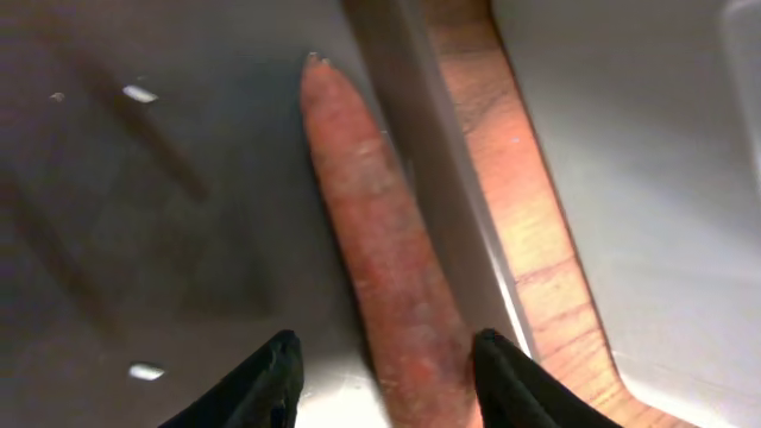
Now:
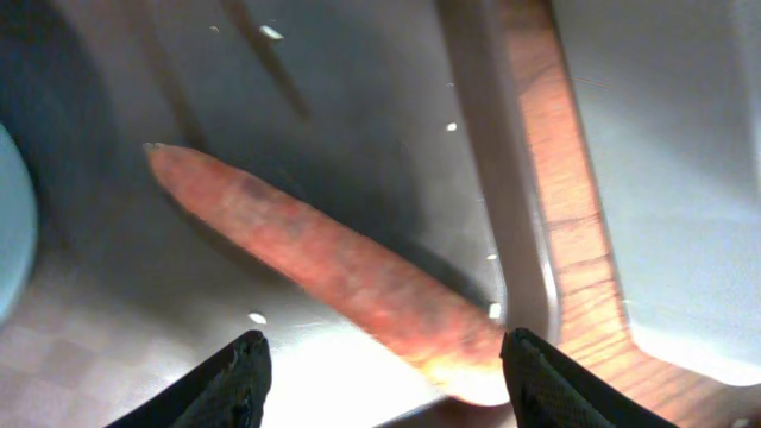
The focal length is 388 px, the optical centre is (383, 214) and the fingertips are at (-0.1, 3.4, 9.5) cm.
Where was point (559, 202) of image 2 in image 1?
[529, 251]
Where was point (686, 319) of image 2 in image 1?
[686, 378]
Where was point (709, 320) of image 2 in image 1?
[710, 383]
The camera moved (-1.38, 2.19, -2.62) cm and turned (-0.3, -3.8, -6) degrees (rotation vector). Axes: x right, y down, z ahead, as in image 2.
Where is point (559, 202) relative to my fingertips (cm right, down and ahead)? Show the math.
Match in image 1: (529, 251)
Lens distortion: small
Without the rotation = (529, 251) rotated by (0.3, 3.8, 6) degrees = (554, 267)
Parallax in y = 267 - 202 = 65 px
Pixels from centre = 267 - 214 = 53 px
Depth = (focal length * move down - pixels from centre * move ahead) / parallax = (388 * 2.19 - 53 * (-2.62)) / 65 = (849.72 - (-138.86)) / 65 = 988.58 / 65 = 15.2 cm
Right of the camera = (x - centre x) * depth / focal length = (559 - 383) * 15.2 / 388 = 6.9 cm
Down from the camera = (y - centre y) * depth / focal length = (202 - 214) * 15.2 / 388 = -0.5 cm
From the fingertips = (right, down, depth) - fingertips = (6.9, -0.5, 15.2) - (-0.1, 3.4, 9.5) = (7.0, -3.9, 5.7) cm
Between the fingers? no
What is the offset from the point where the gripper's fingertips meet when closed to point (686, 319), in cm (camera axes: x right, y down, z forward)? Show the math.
Match in image 1: (686, 378)
Lens distortion: small
Without the rotation = (686, 378) rotated by (0.3, 3.8, 6) degrees = (709, 418)
Parallax in y = 418 - 319 = 99 px
Pixels from centre = 418 - 214 = 204 px
Depth = (focal length * move down - pixels from centre * move ahead) / parallax = (388 * 2.19 - 204 * (-2.62)) / 99 = (849.72 - (-534.48)) / 99 = 1384.2 / 99 = 14.0 cm
Right of the camera ~ 11.1 cm
Down from the camera ~ 3.8 cm
From the fingertips = (right, down, depth) - fingertips = (11.1, 3.8, 14.0) - (-0.1, 3.4, 9.5) = (11.2, 0.4, 4.5) cm
Between the fingers? no
